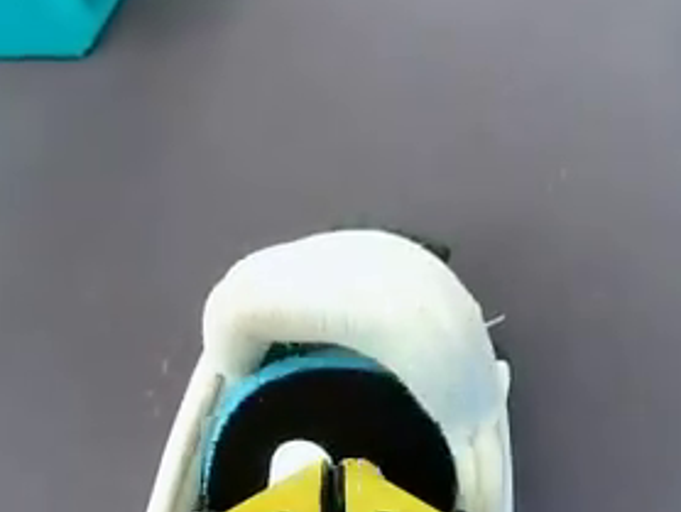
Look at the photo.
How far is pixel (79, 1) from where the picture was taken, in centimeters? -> 21.0cm
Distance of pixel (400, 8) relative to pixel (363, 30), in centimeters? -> 2.3cm
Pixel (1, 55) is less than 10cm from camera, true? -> no
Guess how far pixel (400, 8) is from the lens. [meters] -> 0.226m
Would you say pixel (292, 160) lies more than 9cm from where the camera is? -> yes
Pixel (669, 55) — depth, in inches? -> 8.3in
